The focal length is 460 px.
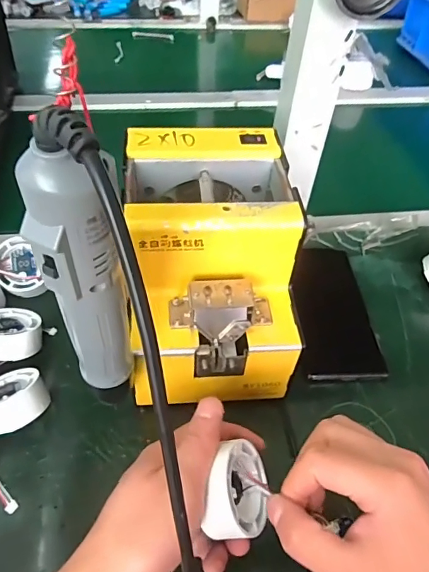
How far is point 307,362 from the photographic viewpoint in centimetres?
40.8

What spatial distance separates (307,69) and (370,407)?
0.934 feet

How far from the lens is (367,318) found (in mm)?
439

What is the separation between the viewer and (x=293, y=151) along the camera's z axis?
1.429 ft

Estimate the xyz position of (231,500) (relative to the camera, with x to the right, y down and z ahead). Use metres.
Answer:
(0.009, 0.120, 0.249)

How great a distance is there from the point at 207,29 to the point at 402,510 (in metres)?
1.00

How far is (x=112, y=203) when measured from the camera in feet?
0.46

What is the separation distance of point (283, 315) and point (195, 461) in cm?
13.2

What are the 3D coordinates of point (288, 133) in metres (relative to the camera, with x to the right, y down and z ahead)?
(0.068, -0.140, 0.425)

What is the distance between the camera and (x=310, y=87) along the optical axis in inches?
15.52

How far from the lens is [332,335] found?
0.43 m

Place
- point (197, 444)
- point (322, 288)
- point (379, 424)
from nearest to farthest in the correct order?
point (197, 444) → point (379, 424) → point (322, 288)

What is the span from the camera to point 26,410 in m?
0.32

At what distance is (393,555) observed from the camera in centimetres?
21.7

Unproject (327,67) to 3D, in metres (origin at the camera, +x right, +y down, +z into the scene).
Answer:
(0.093, -0.178, 0.382)

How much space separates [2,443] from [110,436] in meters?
0.08

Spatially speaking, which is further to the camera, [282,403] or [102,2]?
[102,2]

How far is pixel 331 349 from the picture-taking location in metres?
0.42

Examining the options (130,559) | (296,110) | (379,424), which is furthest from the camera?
(296,110)

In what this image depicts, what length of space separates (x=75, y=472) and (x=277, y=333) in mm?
178

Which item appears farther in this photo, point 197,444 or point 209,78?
point 209,78

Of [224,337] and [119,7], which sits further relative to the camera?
[119,7]

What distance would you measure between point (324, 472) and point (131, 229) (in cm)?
18.9
